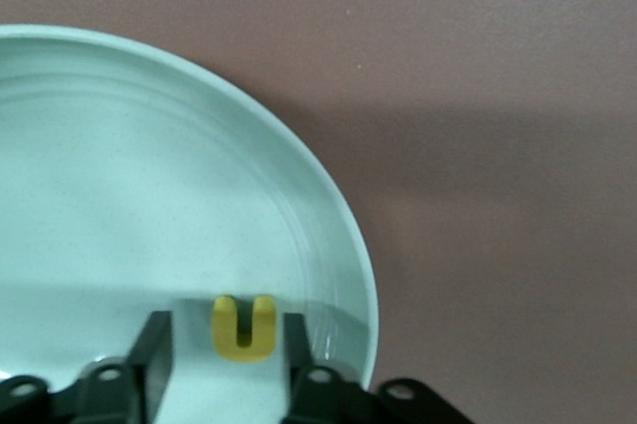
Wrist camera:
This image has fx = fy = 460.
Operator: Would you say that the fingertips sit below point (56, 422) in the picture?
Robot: No.
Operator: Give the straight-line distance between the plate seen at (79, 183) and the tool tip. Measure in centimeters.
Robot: 8 cm.
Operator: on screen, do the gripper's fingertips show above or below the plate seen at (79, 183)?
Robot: Below.
